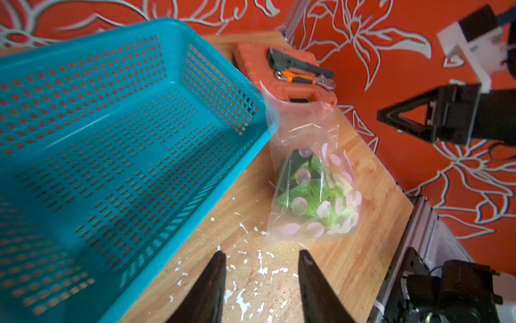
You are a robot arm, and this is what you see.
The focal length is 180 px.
What's the distance between the gripper's fingertips and the teal basket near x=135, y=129?
(A) 32 centimetres (B) 17 centimetres
Answer:
(A)
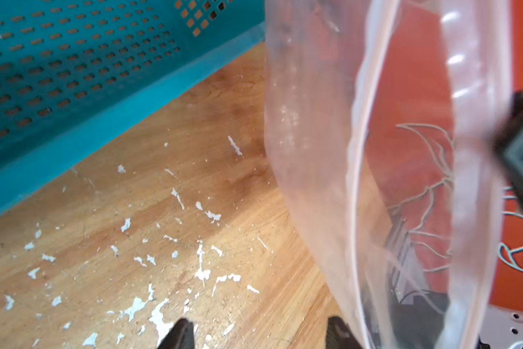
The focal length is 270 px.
What's the distance between the gripper's fingertips and the teal basket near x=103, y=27?
(A) 129 centimetres (B) 77 centimetres (C) 28 centimetres (D) 46 centimetres
Answer:
(C)
